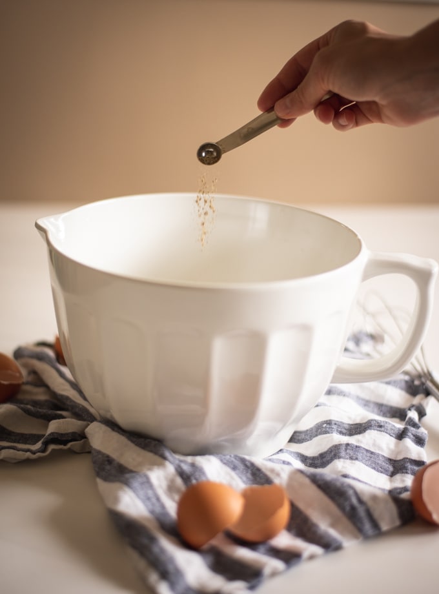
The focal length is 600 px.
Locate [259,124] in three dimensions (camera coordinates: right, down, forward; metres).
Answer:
(0.05, -0.20, 0.69)

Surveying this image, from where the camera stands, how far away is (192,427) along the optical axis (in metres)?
0.49

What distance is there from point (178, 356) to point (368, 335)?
18.1 inches

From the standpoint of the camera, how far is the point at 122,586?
41cm

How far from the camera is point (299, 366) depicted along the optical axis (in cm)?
48

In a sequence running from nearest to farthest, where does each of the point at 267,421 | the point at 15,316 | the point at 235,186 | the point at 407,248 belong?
the point at 267,421
the point at 15,316
the point at 407,248
the point at 235,186

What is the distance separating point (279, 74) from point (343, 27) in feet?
0.40

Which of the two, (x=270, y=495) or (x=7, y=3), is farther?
(x=7, y=3)

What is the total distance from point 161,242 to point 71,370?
0.23m

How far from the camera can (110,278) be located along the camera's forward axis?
44 cm

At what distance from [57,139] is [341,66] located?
1.00m

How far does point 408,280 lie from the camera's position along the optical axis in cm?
108

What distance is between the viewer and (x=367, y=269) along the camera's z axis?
1.72 feet

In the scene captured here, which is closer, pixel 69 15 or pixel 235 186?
pixel 69 15

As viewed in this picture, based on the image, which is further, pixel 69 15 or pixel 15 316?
pixel 69 15

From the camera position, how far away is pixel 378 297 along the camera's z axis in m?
0.99

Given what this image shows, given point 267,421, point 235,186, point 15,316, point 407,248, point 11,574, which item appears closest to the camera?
point 11,574

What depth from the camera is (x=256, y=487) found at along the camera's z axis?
0.47 meters

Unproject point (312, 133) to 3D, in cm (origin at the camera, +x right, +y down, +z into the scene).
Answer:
(24, -43, 157)

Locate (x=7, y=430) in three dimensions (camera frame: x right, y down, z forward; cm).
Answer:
(-20, 13, 57)

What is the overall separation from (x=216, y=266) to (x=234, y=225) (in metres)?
0.06

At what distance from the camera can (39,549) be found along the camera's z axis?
44 cm

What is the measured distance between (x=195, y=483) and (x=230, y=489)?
0.12ft
